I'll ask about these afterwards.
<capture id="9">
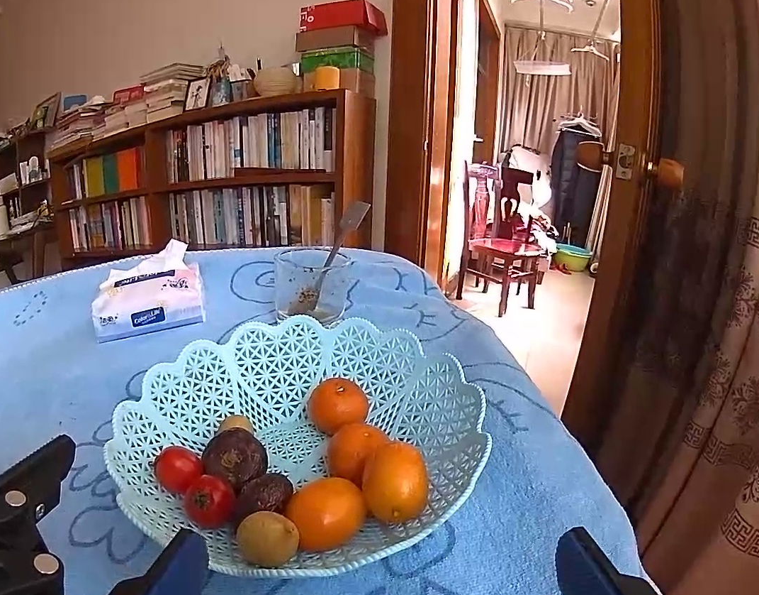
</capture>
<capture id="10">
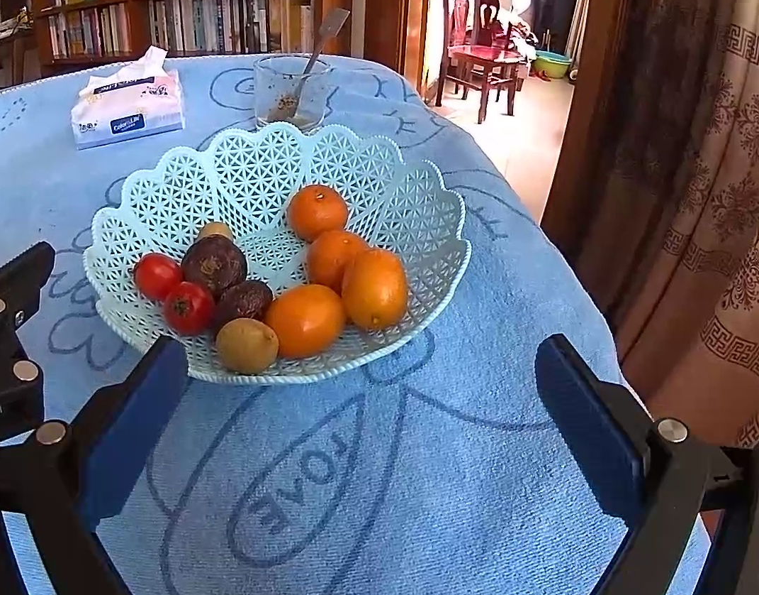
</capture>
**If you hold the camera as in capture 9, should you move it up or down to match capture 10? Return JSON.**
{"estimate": "down"}

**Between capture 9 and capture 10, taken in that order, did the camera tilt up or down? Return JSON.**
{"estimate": "down"}

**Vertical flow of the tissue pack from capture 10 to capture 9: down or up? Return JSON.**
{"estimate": "down"}

